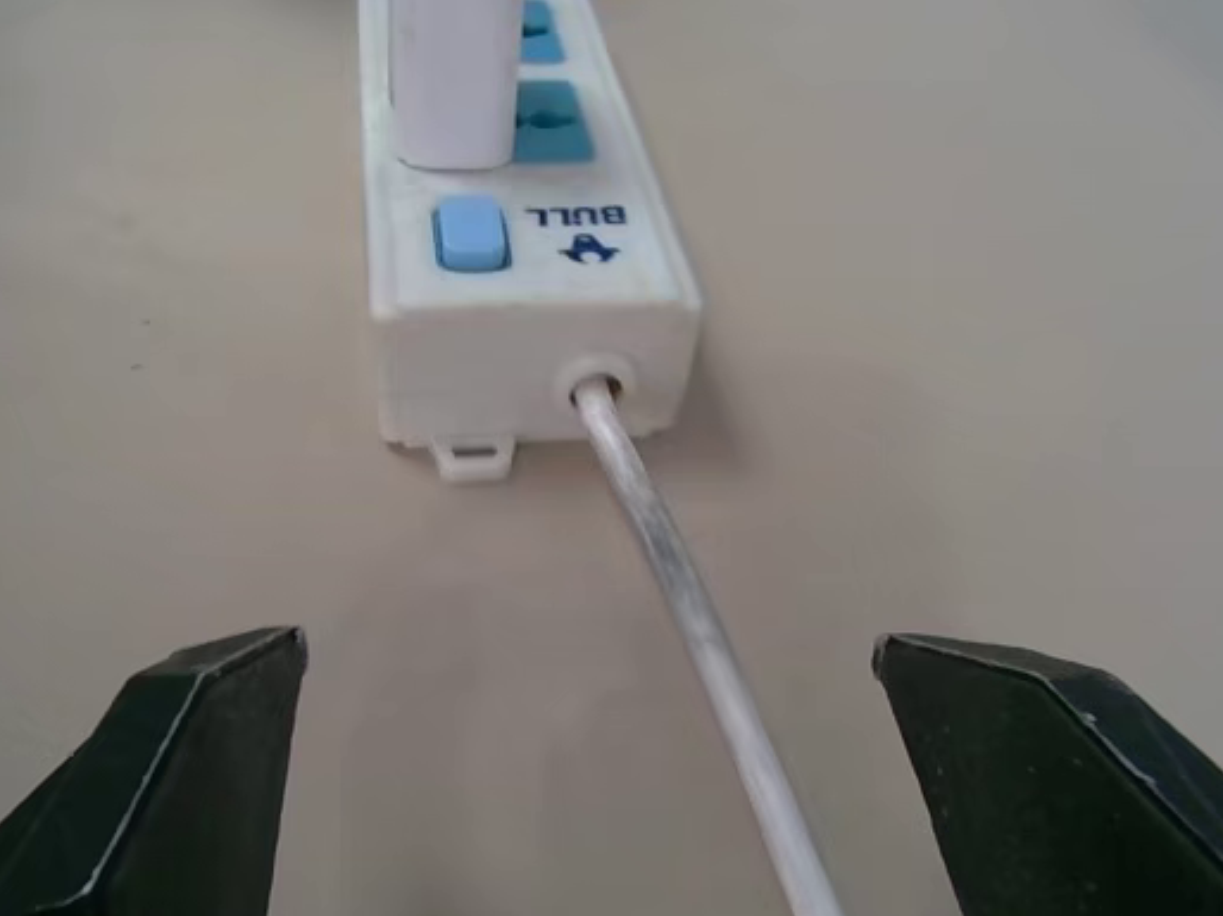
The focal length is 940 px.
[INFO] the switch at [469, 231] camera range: 17.3 cm.
